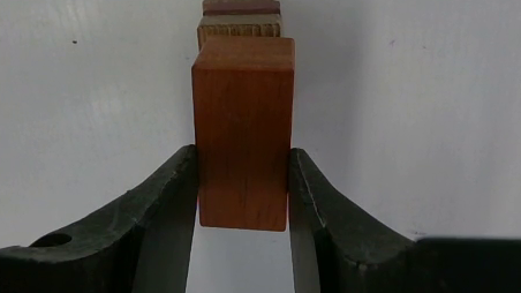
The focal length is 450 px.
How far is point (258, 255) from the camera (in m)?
0.268
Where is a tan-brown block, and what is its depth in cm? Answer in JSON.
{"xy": [241, 74], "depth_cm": 13.6}
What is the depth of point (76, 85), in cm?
22.2
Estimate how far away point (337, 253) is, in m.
0.065
